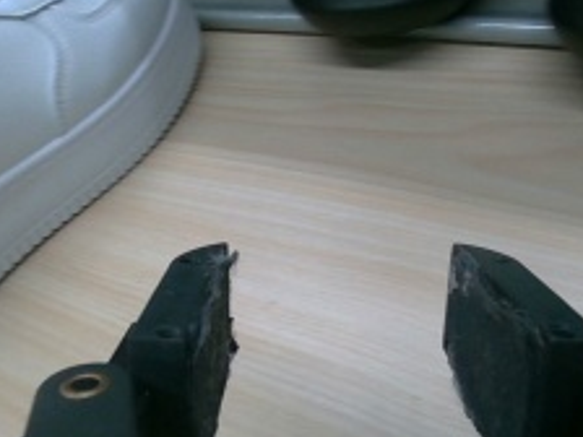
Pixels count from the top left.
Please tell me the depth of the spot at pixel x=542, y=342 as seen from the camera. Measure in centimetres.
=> 6.9 cm
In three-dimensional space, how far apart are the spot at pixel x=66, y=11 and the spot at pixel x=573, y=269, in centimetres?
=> 21.4 cm
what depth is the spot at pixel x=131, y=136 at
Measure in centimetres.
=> 24.7 cm
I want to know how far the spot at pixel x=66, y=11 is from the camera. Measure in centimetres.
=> 23.7 cm
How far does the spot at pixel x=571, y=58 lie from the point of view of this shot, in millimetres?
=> 234 mm
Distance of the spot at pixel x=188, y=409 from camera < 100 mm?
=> yes
